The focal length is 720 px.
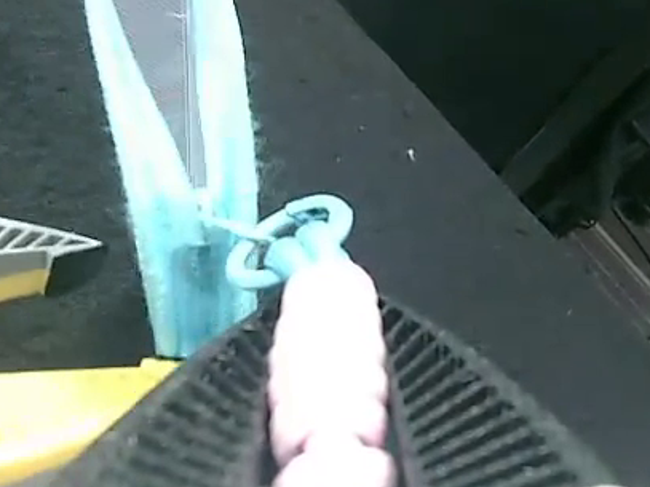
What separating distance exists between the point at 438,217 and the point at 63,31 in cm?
24.3

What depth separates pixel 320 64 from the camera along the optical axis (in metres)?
0.476

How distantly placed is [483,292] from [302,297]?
323mm

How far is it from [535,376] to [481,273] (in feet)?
0.217

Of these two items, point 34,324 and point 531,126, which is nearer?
point 34,324

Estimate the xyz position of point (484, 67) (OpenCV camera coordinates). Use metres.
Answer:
(0.168, -0.185, 0.742)

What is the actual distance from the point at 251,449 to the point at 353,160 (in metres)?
0.358

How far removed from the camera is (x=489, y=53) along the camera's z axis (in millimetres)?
731

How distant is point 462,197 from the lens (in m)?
0.461

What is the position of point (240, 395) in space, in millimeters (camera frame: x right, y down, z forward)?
(-11, 21, 103)

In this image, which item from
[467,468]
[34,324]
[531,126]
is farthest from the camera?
[531,126]

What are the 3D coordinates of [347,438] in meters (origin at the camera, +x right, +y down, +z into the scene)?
(0.003, 0.025, 0.098)

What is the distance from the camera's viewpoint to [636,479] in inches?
15.72

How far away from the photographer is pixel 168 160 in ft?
0.522

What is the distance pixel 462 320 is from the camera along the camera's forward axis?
41.1 cm

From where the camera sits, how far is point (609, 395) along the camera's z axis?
16.59 inches

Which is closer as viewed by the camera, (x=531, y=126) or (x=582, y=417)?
(x=582, y=417)

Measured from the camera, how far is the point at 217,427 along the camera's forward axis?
96 millimetres

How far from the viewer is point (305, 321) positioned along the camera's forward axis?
115mm

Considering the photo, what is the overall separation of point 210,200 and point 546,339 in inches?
12.41

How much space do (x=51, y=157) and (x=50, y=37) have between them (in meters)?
0.082

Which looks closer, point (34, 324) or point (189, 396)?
point (189, 396)

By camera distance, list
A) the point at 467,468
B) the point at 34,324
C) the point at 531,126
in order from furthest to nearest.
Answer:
the point at 531,126, the point at 34,324, the point at 467,468
